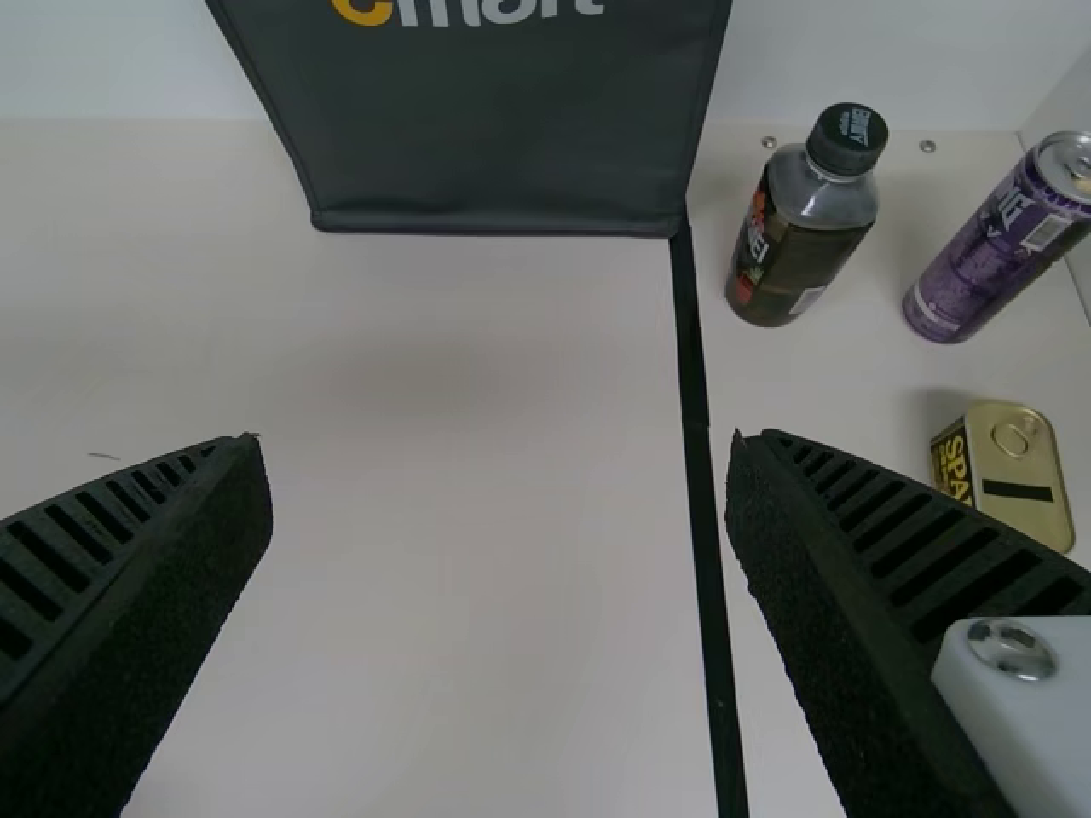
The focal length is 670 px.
Operator: Taking the bottle at pixel (815,196) as reference, does the purple can at pixel (1032,220) lie to the right or left of it in the picture?
A. right
B. left
Robot: A. right
Operator: How should the bottle at pixel (815,196) be displaced, using the camera's left/right, up/down and forward/back directions, so that it sits where the gold tin at pixel (994,459) is?
A. right 0.120 m; down 0.158 m; forward 0.019 m
B. left 0.120 m; up 0.158 m; forward 0.019 m
C. left 0.120 m; down 0.158 m; forward 0.019 m
D. right 0.120 m; up 0.158 m; forward 0.019 m
Robot: A. right 0.120 m; down 0.158 m; forward 0.019 m
Operator: Where the black strip at pixel (728,774) is the reference, is the purple can at pixel (1032,220) right or left of it in the photo?
A. left
B. right
Robot: B. right
Operator: Looking at the gripper camera image, is the bottle at pixel (815,196) wider than 0.049 m?
A. Yes
B. No
Robot: A. Yes
